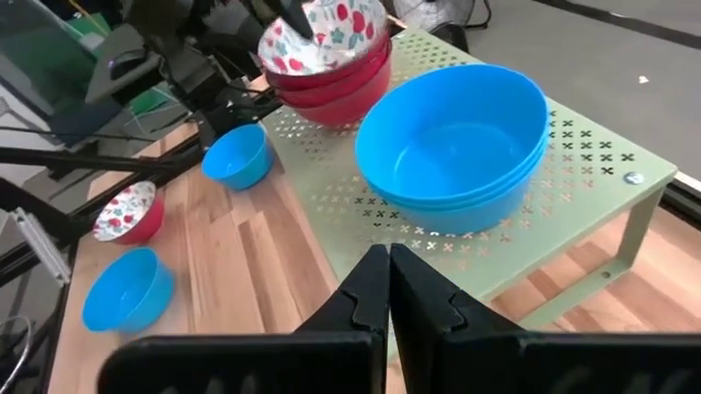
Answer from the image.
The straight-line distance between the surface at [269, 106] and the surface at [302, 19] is 40.1 cm.
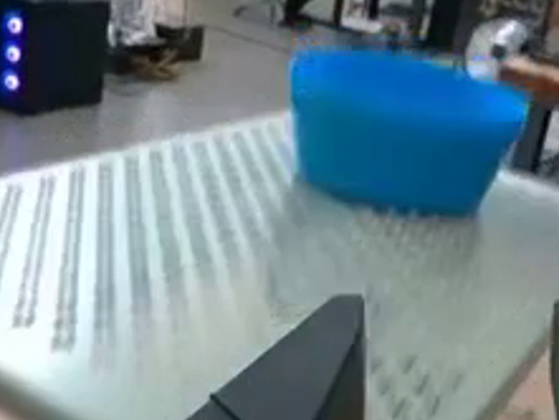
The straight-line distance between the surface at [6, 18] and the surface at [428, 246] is 353.0 cm.
